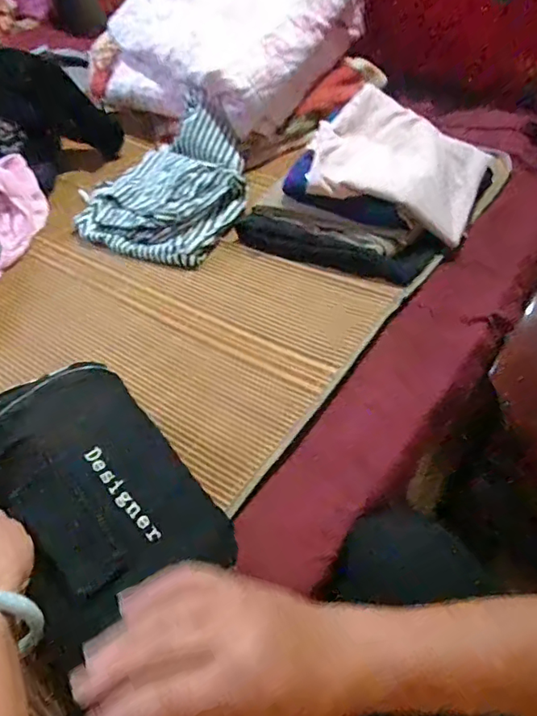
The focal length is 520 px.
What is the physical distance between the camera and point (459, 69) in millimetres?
971

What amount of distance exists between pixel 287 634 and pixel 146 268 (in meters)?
0.58

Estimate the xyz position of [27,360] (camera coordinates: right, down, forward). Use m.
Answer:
(-0.314, 0.003, 0.679)

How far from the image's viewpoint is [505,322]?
2.151ft

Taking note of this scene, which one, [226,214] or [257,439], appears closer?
[257,439]

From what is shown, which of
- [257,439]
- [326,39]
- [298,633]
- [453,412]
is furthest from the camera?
[326,39]

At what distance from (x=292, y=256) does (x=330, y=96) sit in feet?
1.34

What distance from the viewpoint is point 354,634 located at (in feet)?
1.07

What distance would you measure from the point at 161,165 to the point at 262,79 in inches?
8.58

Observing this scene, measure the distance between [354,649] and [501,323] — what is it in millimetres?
470

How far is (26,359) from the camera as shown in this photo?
680mm

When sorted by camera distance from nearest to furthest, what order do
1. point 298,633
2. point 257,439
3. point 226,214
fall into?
point 298,633, point 257,439, point 226,214

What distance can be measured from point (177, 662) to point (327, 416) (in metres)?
0.34

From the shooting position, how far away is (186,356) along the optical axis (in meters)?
0.65

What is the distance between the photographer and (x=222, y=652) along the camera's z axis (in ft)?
0.90

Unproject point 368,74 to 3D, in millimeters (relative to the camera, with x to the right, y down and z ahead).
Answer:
(183, -521, 962)

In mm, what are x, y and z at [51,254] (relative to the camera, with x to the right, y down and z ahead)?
(-345, -164, 829)

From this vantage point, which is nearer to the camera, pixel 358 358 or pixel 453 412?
pixel 358 358

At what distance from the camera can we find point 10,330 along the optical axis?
715 mm

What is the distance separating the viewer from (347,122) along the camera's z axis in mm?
770

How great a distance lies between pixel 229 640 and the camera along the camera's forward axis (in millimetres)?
280

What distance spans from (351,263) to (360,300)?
0.07 meters

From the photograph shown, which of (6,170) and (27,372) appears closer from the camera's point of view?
(27,372)
